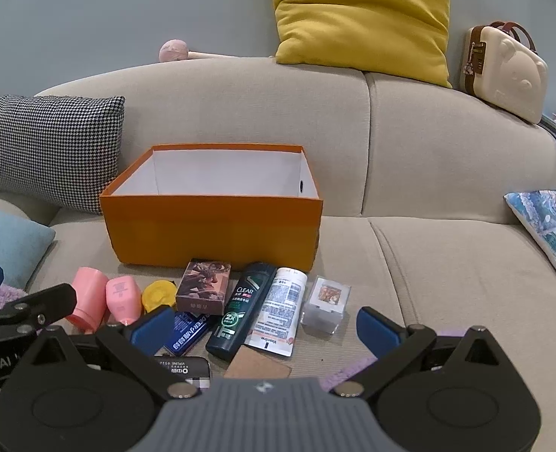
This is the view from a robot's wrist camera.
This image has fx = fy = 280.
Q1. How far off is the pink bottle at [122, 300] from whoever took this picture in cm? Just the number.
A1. 29.3

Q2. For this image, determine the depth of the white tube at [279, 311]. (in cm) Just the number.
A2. 32.0

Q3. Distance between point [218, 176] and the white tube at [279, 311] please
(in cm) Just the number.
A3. 28.9

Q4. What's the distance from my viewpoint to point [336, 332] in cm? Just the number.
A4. 32.0

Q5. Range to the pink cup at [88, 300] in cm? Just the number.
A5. 27.7

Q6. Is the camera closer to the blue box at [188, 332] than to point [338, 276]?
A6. yes

